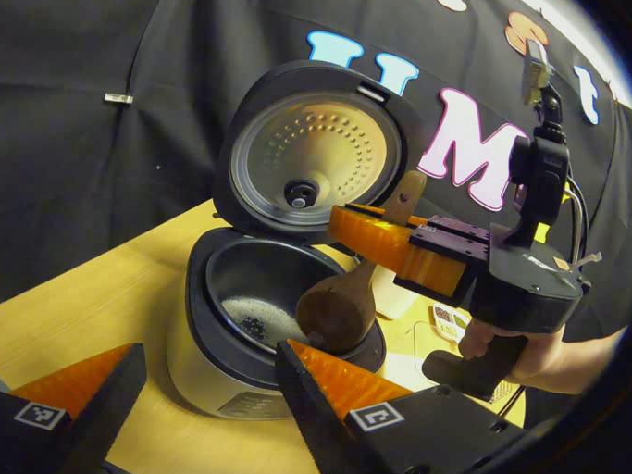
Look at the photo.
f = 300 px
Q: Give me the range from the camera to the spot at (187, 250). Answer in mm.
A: 535 mm.
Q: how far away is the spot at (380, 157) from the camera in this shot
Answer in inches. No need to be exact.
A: 14 in.
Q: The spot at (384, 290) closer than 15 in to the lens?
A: Nope.
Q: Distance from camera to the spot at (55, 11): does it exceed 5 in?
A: Yep.
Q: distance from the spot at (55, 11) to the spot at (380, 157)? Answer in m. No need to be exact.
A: 0.76 m.
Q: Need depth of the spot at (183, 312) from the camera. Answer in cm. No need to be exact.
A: 24 cm.
